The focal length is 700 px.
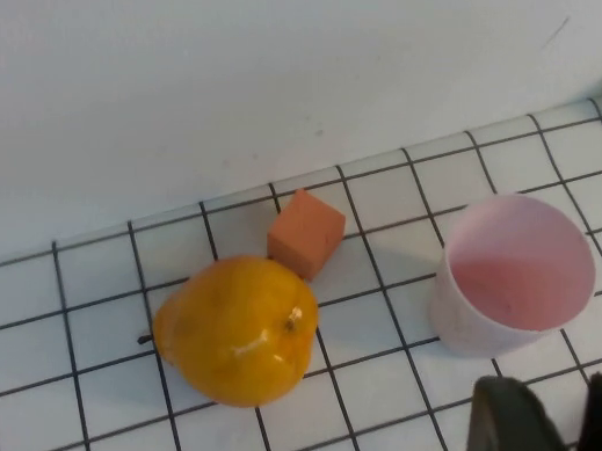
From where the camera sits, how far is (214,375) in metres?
0.38

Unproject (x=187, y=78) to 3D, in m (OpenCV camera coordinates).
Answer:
(-0.057, -0.074, 0.357)

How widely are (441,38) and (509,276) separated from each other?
0.536 feet

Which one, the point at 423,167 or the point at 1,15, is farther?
the point at 423,167

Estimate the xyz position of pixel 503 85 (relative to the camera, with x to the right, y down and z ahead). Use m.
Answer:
(0.136, -0.094, 0.482)

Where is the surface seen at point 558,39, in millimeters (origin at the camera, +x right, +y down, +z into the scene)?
(162, -117, 455)

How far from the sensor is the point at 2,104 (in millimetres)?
327

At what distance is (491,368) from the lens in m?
0.45

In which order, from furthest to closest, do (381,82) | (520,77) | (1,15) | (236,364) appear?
(520,77)
(381,82)
(236,364)
(1,15)

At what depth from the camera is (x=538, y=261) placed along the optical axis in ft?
1.45

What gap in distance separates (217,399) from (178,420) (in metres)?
0.05

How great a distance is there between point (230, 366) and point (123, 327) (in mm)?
112

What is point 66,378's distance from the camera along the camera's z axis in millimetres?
437

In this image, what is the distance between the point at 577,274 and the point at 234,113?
214 mm

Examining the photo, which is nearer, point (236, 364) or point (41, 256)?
point (236, 364)

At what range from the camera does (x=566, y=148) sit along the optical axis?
1.758 feet

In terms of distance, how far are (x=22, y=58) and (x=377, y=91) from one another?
20.9cm

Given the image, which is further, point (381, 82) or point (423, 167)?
point (423, 167)

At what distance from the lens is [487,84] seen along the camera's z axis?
47.2cm

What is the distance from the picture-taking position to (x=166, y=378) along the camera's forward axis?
44.0 centimetres

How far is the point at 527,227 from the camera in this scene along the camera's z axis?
426mm

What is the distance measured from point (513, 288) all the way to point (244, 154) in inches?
7.78

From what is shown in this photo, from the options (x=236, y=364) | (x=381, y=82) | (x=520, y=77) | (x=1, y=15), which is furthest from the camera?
(x=520, y=77)
